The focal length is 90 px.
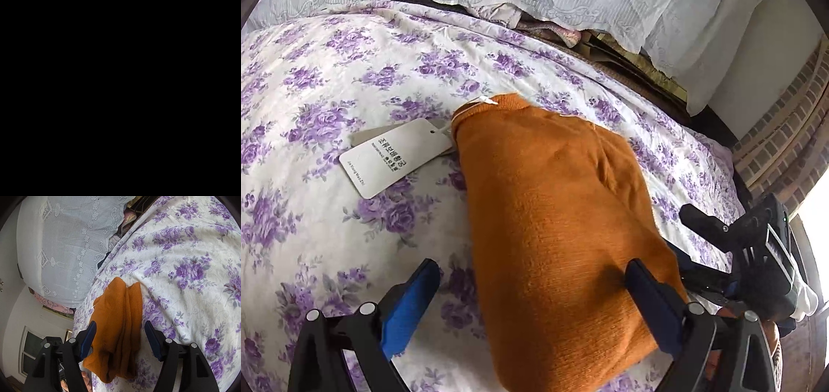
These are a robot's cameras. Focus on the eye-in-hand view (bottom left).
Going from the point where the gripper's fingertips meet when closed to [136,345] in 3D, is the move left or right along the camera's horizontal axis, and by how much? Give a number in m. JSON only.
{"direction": "right", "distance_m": 0.021}

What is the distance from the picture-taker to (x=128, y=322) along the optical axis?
145mm

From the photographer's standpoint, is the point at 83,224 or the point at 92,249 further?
the point at 92,249

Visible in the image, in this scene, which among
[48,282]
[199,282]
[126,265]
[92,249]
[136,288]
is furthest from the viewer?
[48,282]

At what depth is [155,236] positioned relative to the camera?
0.528ft

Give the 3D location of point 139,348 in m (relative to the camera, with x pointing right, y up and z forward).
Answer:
(0.027, -0.074, 0.120)

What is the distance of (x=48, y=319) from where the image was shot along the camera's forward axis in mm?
1466

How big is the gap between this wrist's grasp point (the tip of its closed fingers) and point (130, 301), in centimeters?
5.2

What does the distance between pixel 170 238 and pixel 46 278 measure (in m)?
1.056

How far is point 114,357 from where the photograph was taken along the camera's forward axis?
0.385 ft

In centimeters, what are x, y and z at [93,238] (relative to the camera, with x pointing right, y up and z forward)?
(-17.4, 37.3, 46.4)

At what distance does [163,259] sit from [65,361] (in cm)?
18.8

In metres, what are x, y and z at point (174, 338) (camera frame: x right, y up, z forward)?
(0.058, -0.044, 0.082)

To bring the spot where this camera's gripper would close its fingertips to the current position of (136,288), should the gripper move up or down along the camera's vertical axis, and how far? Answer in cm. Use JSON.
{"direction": "up", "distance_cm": 5.5}

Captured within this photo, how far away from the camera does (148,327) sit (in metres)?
0.102

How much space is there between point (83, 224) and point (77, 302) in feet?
2.987

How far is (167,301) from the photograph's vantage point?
0.114m

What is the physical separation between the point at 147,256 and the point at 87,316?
1.450ft

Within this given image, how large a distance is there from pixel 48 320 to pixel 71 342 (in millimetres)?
2064

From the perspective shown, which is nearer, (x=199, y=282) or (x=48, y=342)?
(x=199, y=282)

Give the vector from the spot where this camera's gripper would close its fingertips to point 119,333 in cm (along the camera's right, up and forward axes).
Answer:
(-0.4, -1.7, 0.7)

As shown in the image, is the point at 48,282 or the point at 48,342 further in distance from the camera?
the point at 48,282

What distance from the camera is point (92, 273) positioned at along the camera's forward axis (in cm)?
71.4

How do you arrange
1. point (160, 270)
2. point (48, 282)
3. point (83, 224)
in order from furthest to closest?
point (48, 282) > point (83, 224) > point (160, 270)

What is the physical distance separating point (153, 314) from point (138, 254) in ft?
0.544

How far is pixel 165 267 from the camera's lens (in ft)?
0.436

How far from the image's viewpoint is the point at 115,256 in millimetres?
345
